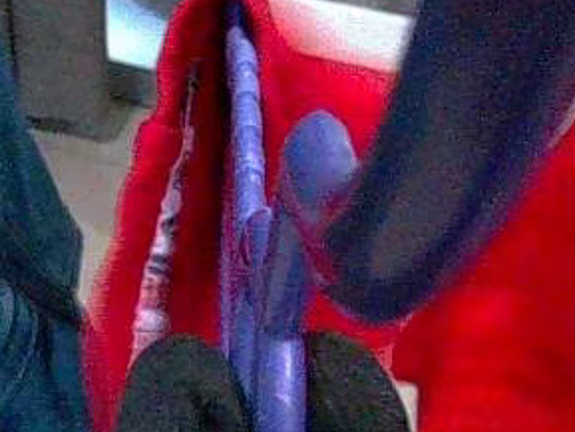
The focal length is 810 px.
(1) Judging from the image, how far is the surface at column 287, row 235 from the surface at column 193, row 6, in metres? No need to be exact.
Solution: 0.09 metres
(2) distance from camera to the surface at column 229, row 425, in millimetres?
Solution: 70 millimetres
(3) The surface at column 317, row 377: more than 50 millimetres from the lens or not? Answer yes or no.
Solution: yes
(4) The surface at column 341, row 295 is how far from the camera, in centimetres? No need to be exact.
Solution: 6 centimetres
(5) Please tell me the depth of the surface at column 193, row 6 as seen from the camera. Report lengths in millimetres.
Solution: 149 millimetres
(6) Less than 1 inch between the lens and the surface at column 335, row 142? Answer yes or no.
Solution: no
